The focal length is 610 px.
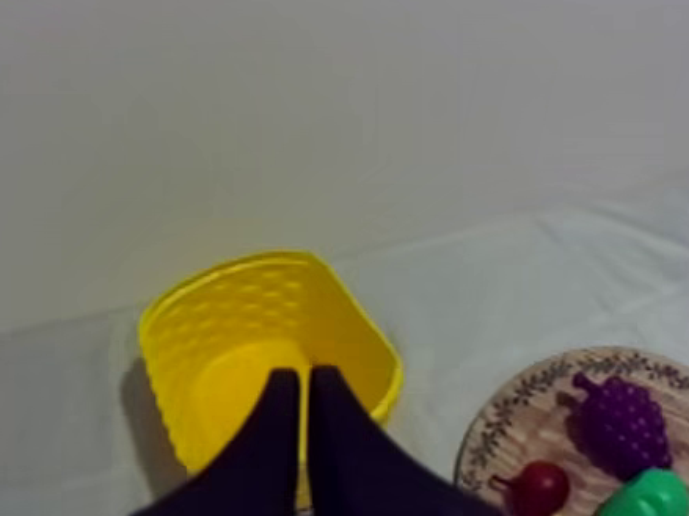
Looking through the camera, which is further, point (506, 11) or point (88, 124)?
point (506, 11)

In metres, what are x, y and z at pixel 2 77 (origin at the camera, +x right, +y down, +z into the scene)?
(-0.324, -0.176, 0.496)

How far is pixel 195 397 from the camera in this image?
58.5cm

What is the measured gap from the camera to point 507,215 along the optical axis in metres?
0.783

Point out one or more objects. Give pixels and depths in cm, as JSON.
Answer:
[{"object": "grapes", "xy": [617, 422], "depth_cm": 49.2}, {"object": "basket", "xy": [229, 317], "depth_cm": 61.5}]

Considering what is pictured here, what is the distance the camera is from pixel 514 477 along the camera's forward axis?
0.506m

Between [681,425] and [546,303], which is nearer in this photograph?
[681,425]

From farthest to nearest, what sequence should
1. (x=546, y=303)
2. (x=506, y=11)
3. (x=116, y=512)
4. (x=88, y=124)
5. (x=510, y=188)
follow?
(x=510, y=188) > (x=546, y=303) > (x=506, y=11) > (x=88, y=124) > (x=116, y=512)

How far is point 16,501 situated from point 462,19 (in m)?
0.673

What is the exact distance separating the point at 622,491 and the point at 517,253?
1.167 ft

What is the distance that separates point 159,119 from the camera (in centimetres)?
57.7

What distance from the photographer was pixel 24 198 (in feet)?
1.895

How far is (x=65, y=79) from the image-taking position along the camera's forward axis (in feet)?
1.704

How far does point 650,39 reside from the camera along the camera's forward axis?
2.220 feet

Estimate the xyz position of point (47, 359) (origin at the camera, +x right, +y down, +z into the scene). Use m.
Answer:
(-0.342, 0.119, 0.638)

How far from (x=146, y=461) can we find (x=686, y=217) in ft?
2.511

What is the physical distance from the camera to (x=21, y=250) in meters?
0.611

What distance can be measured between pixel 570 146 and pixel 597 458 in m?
0.408
